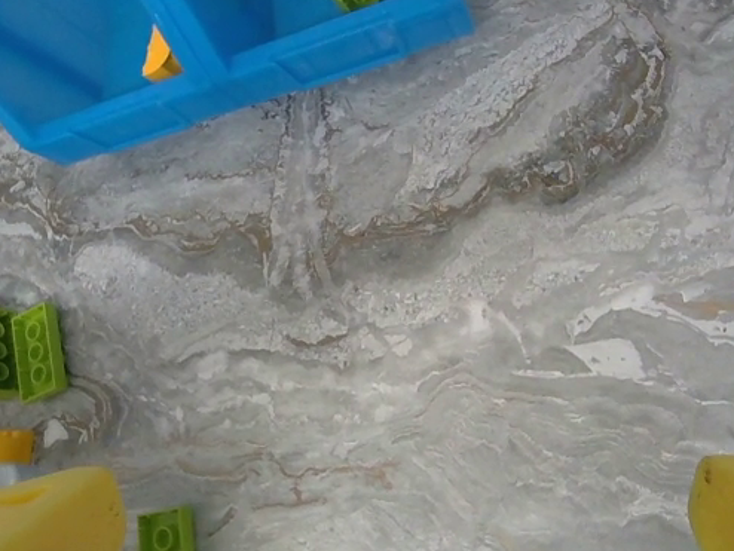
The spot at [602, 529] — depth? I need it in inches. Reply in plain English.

From the lens, the spot at [602, 529] is about 10.4 in away.

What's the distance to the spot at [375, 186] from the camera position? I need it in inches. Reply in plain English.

From the viewpoint of this photo, the spot at [375, 186] is 13.8 in away.

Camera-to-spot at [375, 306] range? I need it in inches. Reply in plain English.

The distance from the camera to the spot at [375, 306] is 13.2 in.

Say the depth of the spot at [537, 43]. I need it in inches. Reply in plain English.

The spot at [537, 43] is at a depth of 13.0 in.

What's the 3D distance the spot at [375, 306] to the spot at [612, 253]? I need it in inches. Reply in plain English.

The real-world distance between the spot at [375, 306] and the spot at [612, 253] is approximately 5.2 in.

